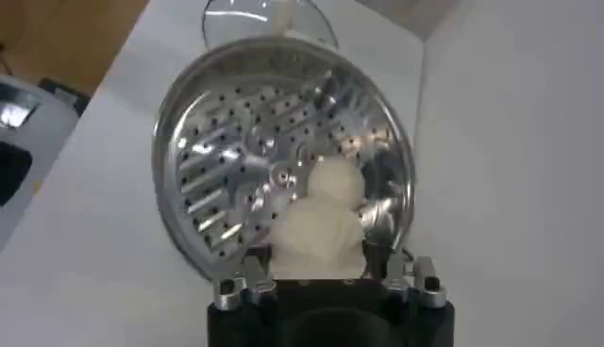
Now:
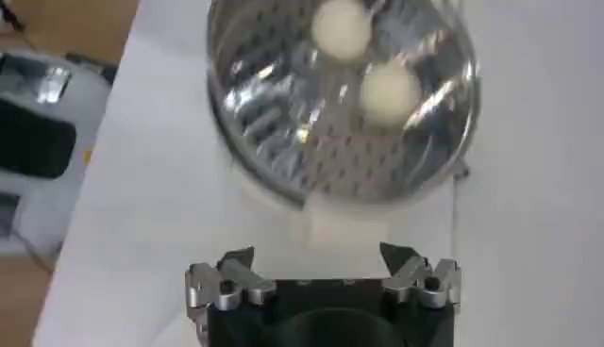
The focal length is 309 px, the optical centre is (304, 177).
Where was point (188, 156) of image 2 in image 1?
[135, 216]
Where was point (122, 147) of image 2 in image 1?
[66, 200]
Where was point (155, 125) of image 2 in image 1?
[106, 181]
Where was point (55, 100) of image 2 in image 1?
[18, 124]
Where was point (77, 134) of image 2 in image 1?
[33, 163]
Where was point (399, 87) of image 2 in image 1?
[343, 183]
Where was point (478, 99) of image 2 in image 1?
[412, 204]
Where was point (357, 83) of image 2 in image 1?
[307, 171]
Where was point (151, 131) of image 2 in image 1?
[101, 186]
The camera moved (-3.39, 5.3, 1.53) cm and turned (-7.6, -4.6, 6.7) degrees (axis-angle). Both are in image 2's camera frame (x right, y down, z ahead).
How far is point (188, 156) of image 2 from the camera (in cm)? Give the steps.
Same point in image 1: (135, 216)
Lens distortion: small
With the camera's turn undone = (135, 216) rotated by (7.6, 4.6, -6.7) degrees = (171, 191)
Parallax in y = 191 - 156 = 35 px
Pixels from centre = 191 - 177 = 14 px
Depth = (focal length * move down - pixels from centre * move ahead) / parallax = (309 * 5.3 - 14 * 1.53) / 35 = (1637.7 - 21.42) / 35 = 1616.28 / 35 = 46.2 cm
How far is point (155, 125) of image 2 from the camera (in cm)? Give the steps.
Same point in image 1: (106, 181)
Lens distortion: small
With the camera's turn undone = (106, 181) rotated by (7.6, 4.6, -6.7) degrees = (138, 161)
Parallax in y = 161 - 125 = 36 px
Pixels from centre = 161 - 177 = -16 px
Depth = (focal length * move down - pixels from centre * move ahead) / parallax = (309 * 5.3 - (-16) * 1.53) / 36 = (1637.7 - (-24.48)) / 36 = 1662.18 / 36 = 46.2 cm
